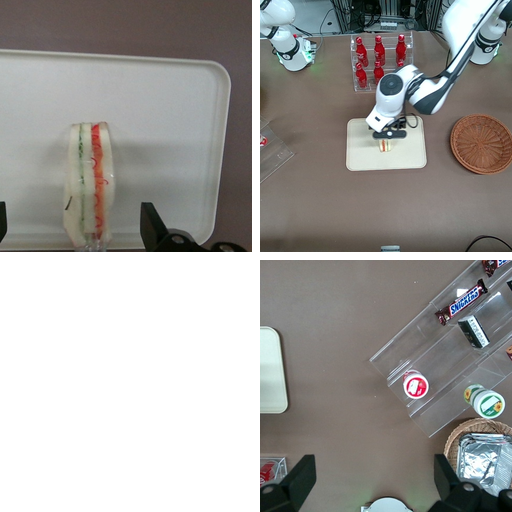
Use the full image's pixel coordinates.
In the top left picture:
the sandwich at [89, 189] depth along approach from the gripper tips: 0.082 m
